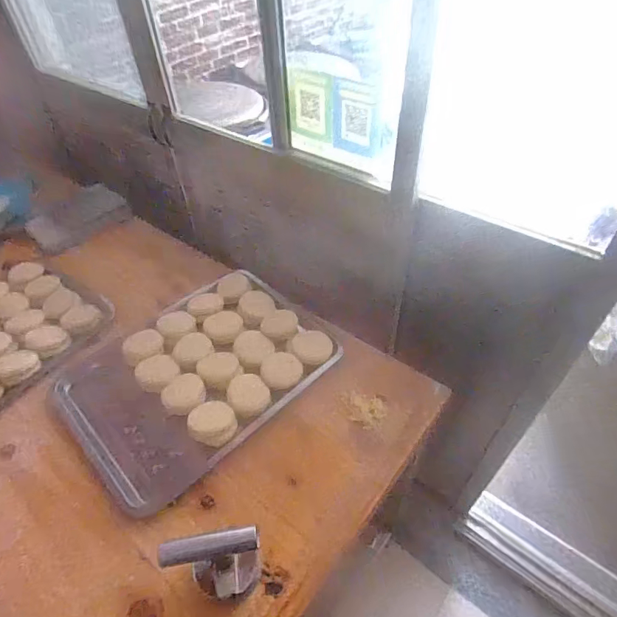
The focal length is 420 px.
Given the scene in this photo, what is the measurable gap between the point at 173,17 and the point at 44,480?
215.6 centimetres

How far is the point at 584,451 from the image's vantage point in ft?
6.054

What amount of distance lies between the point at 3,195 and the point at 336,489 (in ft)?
3.772

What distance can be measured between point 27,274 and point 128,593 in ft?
2.317

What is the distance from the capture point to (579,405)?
185.8 centimetres

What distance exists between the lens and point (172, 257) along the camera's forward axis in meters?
0.964

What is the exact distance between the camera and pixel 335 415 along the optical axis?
663mm

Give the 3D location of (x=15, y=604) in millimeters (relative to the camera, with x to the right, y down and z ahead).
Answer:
(-357, 360, 498)

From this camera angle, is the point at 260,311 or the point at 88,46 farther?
the point at 88,46

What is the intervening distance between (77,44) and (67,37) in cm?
3.8

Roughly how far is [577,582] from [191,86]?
240.4 centimetres

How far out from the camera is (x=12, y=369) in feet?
2.440

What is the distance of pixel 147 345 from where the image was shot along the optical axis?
0.754 m

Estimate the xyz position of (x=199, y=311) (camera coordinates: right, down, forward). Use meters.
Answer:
(-0.211, 0.006, 0.814)

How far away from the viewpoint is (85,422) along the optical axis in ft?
2.192

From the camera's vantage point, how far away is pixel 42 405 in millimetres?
693

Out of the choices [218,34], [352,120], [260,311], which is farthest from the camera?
[218,34]

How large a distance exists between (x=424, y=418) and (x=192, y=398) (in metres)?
0.373

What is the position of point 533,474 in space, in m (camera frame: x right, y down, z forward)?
(0.723, 0.535, 1.343)

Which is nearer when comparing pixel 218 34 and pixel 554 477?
pixel 554 477

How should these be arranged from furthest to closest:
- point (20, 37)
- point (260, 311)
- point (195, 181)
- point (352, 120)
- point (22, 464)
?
point (20, 37) → point (195, 181) → point (260, 311) → point (352, 120) → point (22, 464)

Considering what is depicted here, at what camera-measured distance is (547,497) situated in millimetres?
1336

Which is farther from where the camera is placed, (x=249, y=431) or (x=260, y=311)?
(x=260, y=311)
